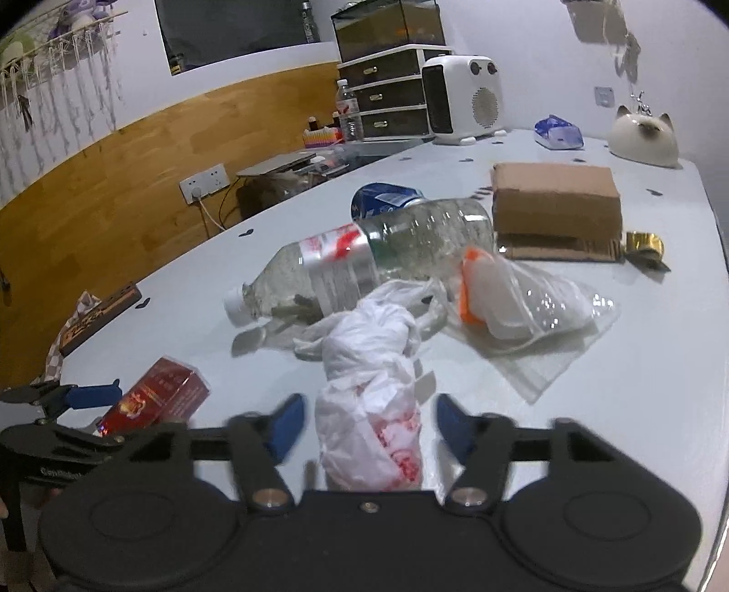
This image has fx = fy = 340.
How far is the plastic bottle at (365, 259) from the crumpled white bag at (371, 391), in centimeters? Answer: Roughly 14.9 cm in a straight line.
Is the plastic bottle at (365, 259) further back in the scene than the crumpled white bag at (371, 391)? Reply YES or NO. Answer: YES
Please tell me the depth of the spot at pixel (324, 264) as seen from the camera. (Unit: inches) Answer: Estimated at 9.6 in.
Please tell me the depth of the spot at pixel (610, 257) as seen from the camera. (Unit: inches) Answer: It's about 9.9 in away.
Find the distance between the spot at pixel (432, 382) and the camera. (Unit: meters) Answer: Approximately 0.202 m.
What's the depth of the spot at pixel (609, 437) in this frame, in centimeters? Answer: It's about 13.9 cm away.
